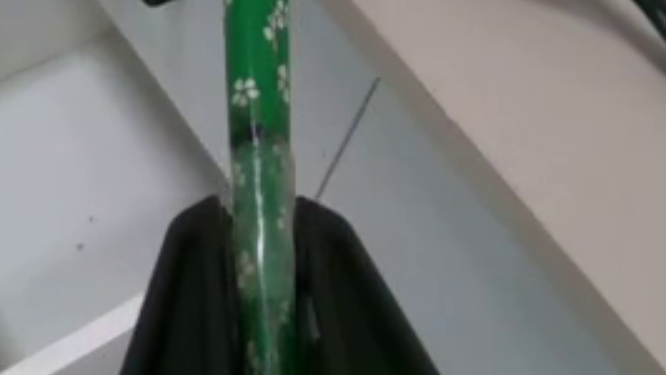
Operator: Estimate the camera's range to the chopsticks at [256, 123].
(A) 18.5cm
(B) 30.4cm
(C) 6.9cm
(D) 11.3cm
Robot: (D) 11.3cm
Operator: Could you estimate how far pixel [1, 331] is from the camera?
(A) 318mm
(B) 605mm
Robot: (B) 605mm
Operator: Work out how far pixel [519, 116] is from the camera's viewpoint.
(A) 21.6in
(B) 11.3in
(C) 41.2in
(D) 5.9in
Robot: (B) 11.3in
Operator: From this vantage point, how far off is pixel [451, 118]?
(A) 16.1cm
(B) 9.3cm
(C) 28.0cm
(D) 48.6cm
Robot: (C) 28.0cm
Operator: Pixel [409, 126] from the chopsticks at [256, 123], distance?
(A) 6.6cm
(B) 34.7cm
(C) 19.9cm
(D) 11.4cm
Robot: (C) 19.9cm
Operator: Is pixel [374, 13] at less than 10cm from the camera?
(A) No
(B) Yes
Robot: (A) No
